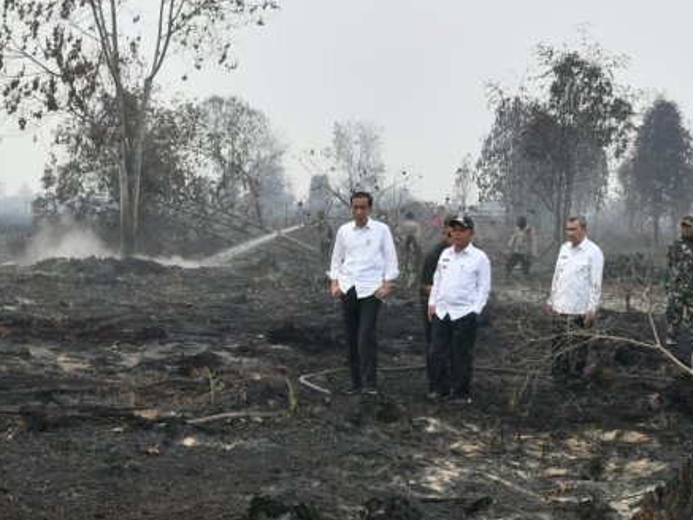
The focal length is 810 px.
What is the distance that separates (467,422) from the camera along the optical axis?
6564 mm

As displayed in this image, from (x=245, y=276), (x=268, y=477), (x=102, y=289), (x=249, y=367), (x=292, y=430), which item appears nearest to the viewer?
(x=268, y=477)

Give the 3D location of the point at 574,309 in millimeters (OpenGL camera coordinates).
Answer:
(2156, -472, -7637)

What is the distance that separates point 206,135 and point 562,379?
20.7 m

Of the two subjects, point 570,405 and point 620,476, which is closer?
point 620,476

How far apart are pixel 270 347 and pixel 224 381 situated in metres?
2.31

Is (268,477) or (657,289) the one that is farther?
(657,289)

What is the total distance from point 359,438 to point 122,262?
16401 mm

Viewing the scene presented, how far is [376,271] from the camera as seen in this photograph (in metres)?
7.19

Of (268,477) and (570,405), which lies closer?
(268,477)

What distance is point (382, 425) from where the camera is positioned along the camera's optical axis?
632 centimetres

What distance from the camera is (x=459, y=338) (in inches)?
275

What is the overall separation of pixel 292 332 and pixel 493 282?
10.6 m

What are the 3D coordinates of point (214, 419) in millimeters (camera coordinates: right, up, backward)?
(-995, -1206, -6176)

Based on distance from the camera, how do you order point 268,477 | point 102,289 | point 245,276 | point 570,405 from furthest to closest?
1. point 245,276
2. point 102,289
3. point 570,405
4. point 268,477

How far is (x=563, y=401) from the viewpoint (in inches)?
290

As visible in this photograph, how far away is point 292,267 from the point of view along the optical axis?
78.4ft

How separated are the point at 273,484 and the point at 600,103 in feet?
66.6

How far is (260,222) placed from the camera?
2434cm

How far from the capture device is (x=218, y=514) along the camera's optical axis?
424cm

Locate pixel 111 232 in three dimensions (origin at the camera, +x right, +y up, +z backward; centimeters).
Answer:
(-773, 92, -2688)

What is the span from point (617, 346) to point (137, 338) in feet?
19.2

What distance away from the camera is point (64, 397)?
7.03 m
